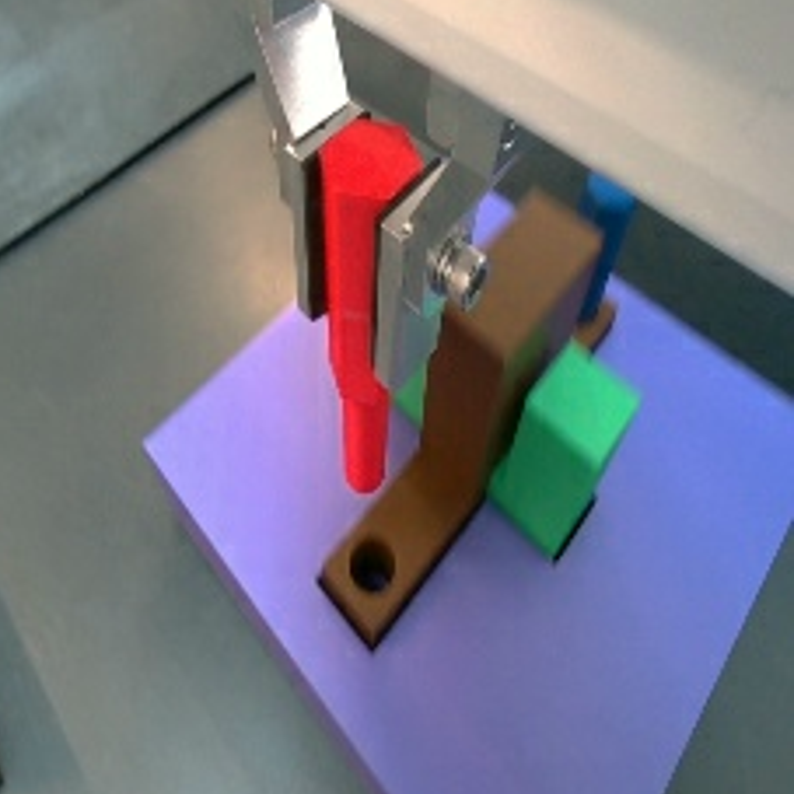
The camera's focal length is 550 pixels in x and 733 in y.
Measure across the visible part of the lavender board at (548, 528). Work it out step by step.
Actual span ≈ 23.9 cm
Edge pixels: (308, 695), (759, 382)
Span in pixels = √((759 - 308)² + (695 - 382)²) = 549 px
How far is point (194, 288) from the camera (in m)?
0.381
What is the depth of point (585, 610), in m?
0.217
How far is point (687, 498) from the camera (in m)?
0.236
